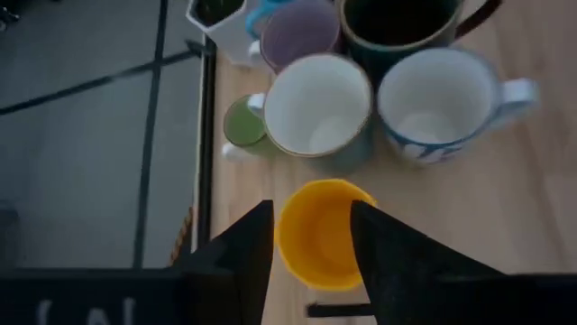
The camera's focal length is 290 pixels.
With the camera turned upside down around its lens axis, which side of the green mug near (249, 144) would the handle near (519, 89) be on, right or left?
Left.

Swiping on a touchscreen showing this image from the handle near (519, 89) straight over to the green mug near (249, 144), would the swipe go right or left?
Left.

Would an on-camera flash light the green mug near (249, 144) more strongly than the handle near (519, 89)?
No.

